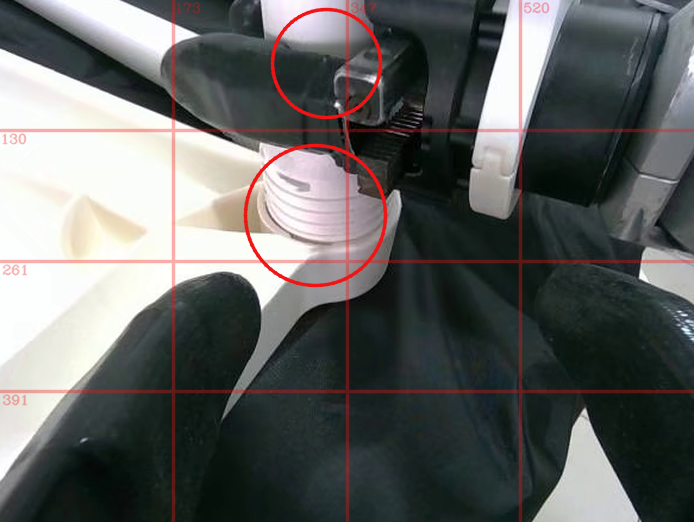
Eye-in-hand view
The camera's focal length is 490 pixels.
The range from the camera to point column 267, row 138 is 0.129 metres.
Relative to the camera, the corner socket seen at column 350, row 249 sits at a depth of 0.194 metres.
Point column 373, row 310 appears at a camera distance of 0.228 metres.
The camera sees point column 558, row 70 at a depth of 0.095 metres.
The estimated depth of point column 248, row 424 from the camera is 0.191 metres.
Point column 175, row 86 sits 0.137 metres from the camera.
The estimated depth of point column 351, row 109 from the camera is 0.098 metres.
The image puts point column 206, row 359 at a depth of 0.075 metres.
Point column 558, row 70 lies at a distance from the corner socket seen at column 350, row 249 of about 0.112 metres.
